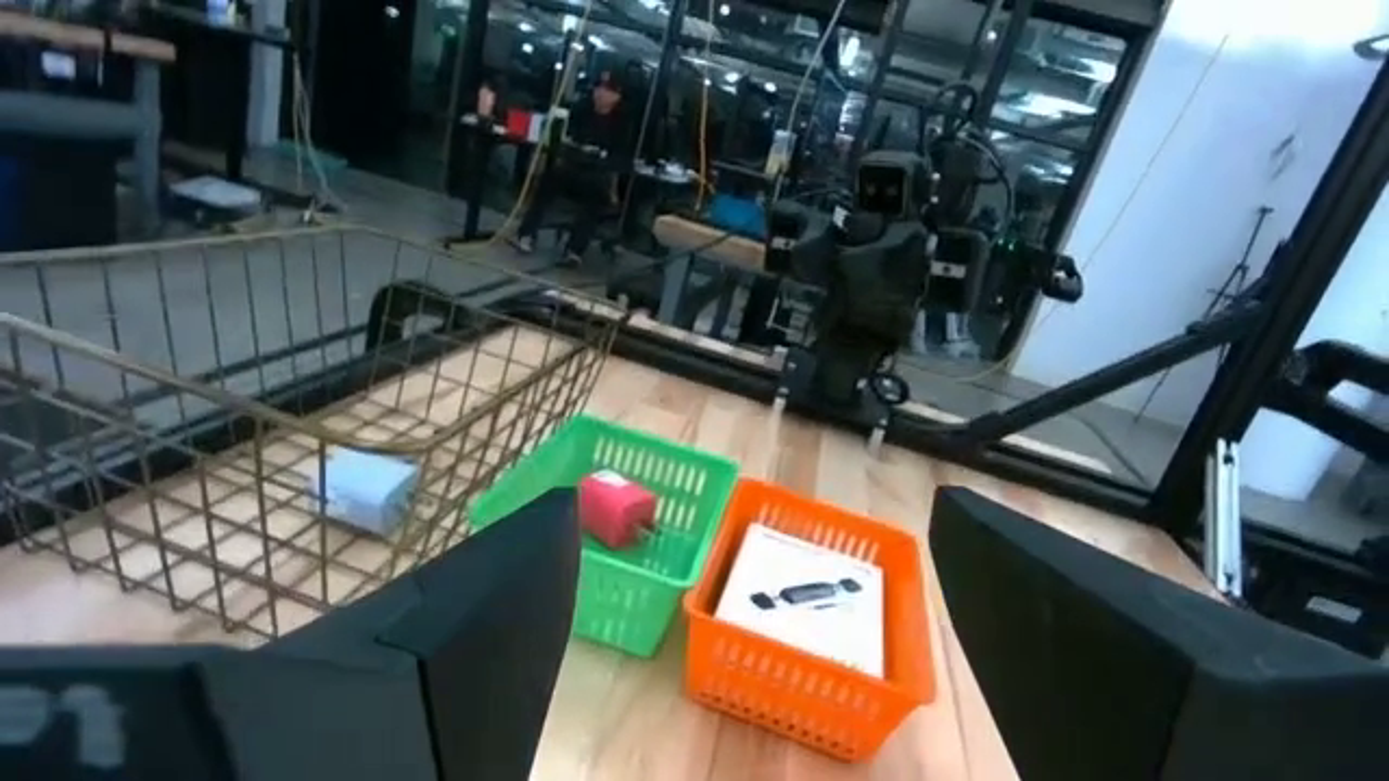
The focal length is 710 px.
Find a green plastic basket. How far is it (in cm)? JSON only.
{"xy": [634, 582], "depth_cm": 32.8}
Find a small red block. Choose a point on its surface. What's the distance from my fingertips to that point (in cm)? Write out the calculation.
Where the fingertips would meet: at (764, 520), depth ≈ 11.0 cm
Small red block: at (615, 500), depth ≈ 42.8 cm
Ahead = object depth - fingertip depth = 42.8 - 11.0 = 31.8 cm
Right of the fingertips ≈ -6.1 cm
Down from the fingertips ≈ 4.3 cm
Distance = √(ahead² + right² + down²) = √(31.8² + (-6.1)² + 4.3²) = 32.7 cm
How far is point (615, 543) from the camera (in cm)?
42.9
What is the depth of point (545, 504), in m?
0.097
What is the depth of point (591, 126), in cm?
423.7
